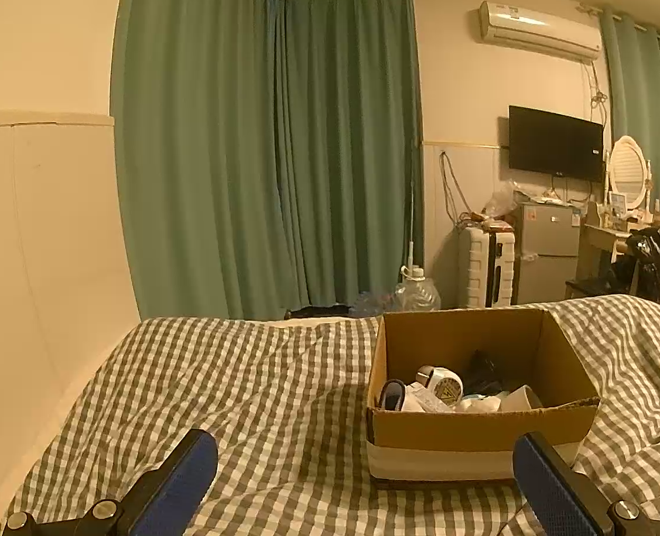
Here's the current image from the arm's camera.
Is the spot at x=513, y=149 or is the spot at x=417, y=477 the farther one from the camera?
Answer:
spot at x=513, y=149
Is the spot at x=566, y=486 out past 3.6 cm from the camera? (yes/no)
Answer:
Yes
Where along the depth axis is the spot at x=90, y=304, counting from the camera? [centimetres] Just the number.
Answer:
66.6
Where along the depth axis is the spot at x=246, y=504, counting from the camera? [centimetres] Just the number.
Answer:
24.5
